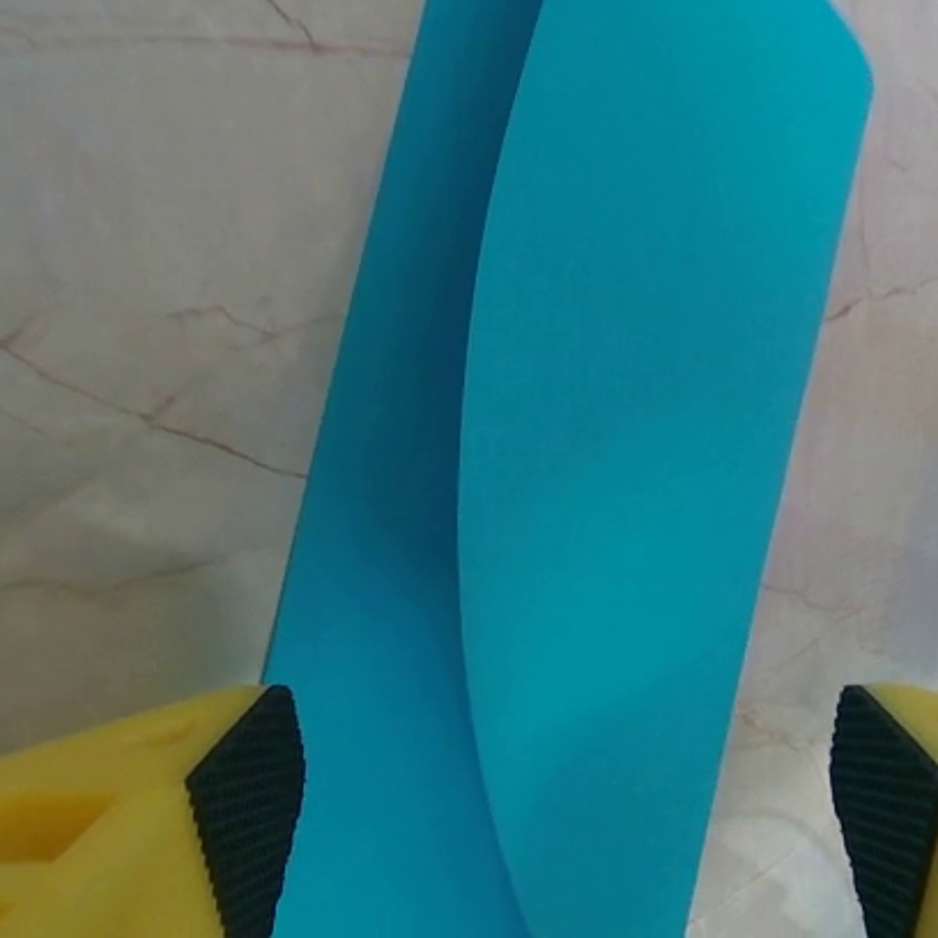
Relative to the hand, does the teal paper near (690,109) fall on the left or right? Right for the teal paper near (690,109).
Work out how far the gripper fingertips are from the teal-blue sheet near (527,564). Around 3.0 cm to the teal-blue sheet near (527,564).
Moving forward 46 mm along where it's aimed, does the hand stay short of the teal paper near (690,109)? Yes
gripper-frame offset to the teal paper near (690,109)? Move 1.8 cm to the right, 5.2 cm up and 6.1 cm forward.
